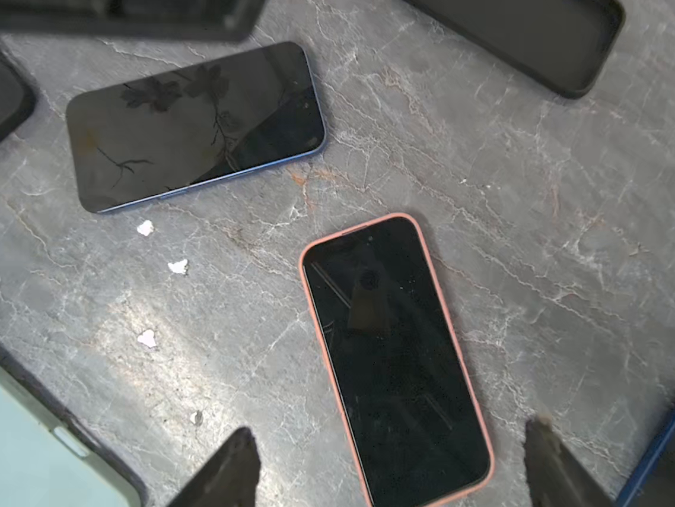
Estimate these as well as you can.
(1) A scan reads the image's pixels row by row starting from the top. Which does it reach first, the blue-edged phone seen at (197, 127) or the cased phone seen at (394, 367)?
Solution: the blue-edged phone
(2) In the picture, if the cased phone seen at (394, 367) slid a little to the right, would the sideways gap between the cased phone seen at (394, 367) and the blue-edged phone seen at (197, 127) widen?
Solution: yes
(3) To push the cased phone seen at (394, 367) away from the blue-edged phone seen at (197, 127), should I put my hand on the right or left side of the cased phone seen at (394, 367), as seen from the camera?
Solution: left
